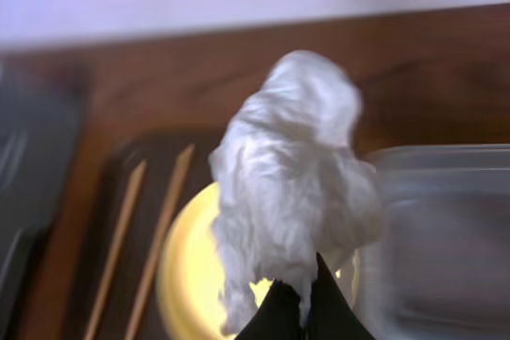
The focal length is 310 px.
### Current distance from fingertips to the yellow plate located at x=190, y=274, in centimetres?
24.5 cm

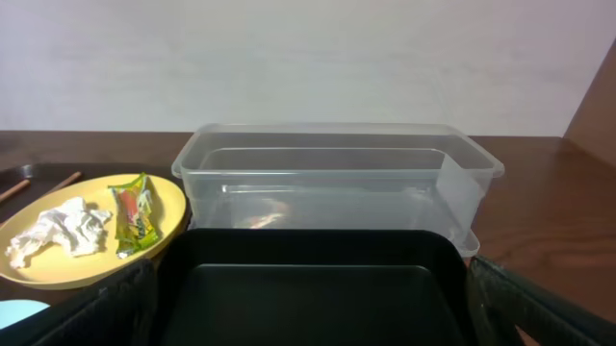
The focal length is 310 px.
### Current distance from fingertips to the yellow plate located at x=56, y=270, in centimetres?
32.6 cm

